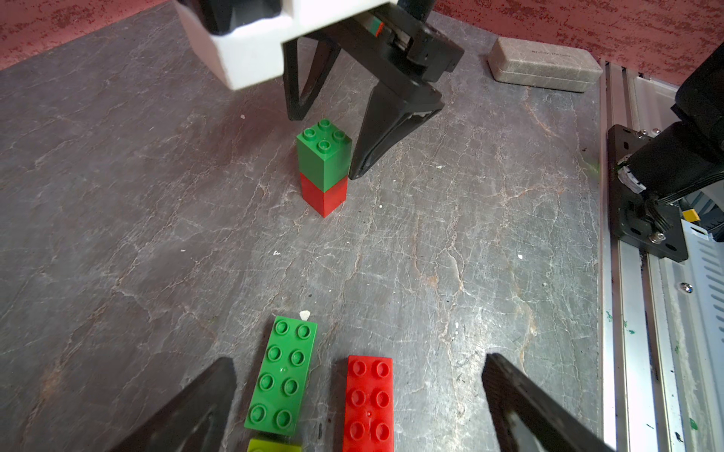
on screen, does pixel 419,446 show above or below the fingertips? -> Below.
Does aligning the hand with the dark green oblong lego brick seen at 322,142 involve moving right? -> No.
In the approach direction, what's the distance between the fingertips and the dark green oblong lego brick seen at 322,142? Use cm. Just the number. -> 13.7
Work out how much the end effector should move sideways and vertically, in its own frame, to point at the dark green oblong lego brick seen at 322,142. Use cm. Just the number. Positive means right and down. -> (-2.8, -5.3)
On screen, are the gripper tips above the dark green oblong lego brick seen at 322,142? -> No.
